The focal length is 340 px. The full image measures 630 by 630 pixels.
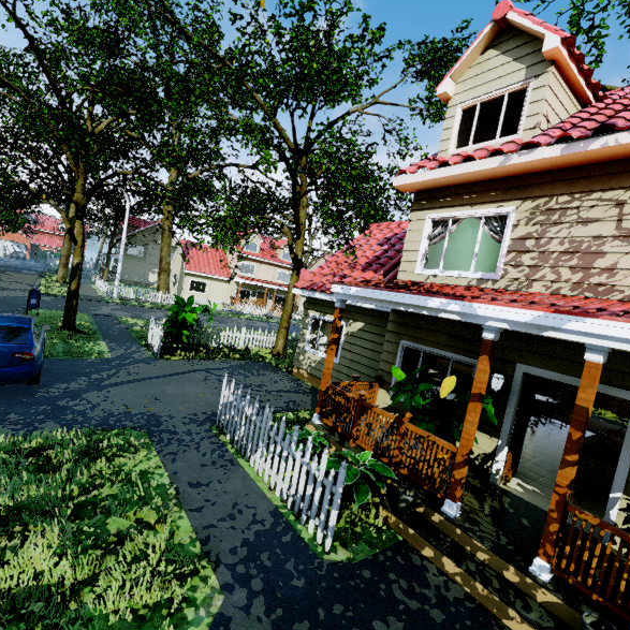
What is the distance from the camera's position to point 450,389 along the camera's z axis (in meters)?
1.99

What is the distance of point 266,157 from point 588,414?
1126cm

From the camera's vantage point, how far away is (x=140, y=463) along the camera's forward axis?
18.5ft

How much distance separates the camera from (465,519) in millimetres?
4842

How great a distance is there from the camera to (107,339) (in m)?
13.8

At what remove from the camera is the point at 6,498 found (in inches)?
169

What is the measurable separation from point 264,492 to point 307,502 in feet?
3.25

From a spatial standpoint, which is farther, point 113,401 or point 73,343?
point 73,343

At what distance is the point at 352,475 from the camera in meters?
5.26

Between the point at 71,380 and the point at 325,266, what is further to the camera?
the point at 325,266

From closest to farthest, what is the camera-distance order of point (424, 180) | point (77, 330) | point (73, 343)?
1. point (424, 180)
2. point (73, 343)
3. point (77, 330)

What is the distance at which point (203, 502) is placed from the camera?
491 centimetres

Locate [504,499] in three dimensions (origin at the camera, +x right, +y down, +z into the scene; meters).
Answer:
(3.17, 3.09, 5.66)

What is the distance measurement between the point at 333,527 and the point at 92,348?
37.1 feet

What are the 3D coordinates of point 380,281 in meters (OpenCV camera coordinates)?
(1.48, -0.74, 7.78)

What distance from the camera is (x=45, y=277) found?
117 feet

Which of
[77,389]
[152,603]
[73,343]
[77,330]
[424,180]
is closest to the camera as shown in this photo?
[152,603]

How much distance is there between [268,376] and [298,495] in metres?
7.40

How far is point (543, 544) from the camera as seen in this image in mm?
3974

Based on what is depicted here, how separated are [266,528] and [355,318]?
7100mm

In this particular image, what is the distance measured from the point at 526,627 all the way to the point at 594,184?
6218 mm

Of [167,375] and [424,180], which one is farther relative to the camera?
[167,375]

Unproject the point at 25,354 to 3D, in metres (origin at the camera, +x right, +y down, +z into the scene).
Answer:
(-6.22, 0.86, 7.38)
